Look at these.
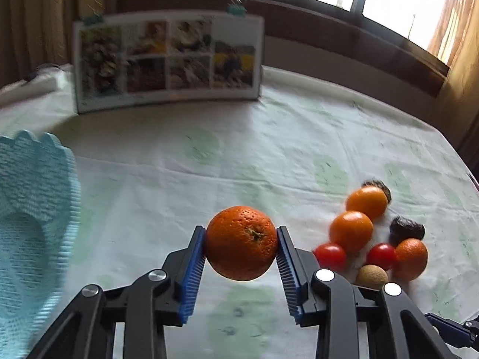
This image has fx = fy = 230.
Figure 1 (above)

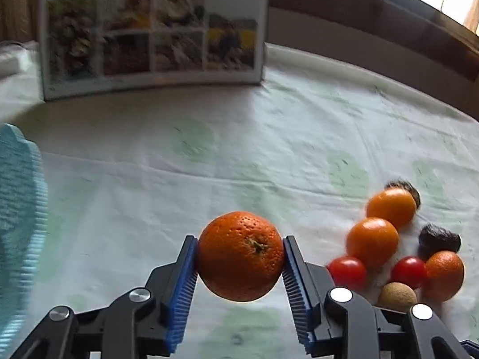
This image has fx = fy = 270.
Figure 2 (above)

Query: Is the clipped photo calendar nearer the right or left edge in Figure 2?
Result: left
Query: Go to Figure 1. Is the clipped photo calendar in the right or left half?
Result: left
